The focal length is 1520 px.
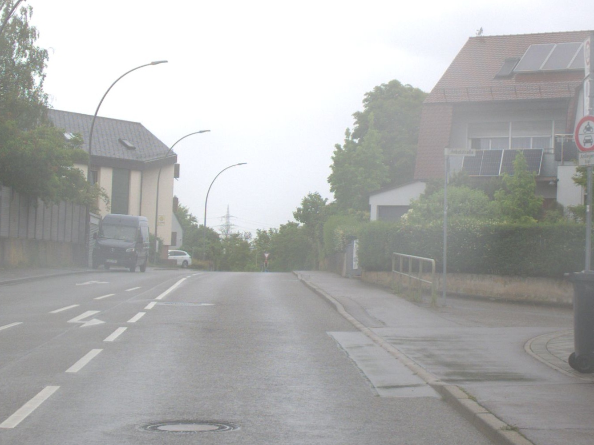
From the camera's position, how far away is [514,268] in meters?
39.4

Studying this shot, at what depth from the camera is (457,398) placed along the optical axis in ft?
44.0

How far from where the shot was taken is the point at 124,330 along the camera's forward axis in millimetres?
22121

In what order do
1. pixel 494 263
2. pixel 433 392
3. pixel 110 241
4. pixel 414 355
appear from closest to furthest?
pixel 433 392 → pixel 414 355 → pixel 494 263 → pixel 110 241

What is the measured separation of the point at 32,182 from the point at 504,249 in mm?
22198

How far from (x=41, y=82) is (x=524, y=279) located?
4330 centimetres

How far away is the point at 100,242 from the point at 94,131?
6.18 meters

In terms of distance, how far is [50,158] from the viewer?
181 ft

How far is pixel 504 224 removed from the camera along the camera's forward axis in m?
39.4

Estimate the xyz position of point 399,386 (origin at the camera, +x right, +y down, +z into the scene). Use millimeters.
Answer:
(989, 1568, 14691)

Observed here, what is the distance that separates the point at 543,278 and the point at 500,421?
2772 centimetres

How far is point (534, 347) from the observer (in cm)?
1970

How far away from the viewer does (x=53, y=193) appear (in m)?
57.7

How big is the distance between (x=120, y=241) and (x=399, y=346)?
50.0 meters

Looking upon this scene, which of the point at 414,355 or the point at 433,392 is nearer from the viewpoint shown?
the point at 433,392

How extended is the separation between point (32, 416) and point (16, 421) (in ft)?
0.59

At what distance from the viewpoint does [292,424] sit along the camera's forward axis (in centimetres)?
1180

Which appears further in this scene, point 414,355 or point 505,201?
point 505,201

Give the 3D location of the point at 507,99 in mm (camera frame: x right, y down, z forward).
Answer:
(8571, -4969, 62473)

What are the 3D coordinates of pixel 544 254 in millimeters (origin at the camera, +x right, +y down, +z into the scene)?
(6314, 802, 39054)

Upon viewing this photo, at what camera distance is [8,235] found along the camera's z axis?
5139 cm

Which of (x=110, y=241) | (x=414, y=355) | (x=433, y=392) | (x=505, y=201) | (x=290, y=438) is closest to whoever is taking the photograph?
(x=290, y=438)

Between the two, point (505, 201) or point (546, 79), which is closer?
point (505, 201)
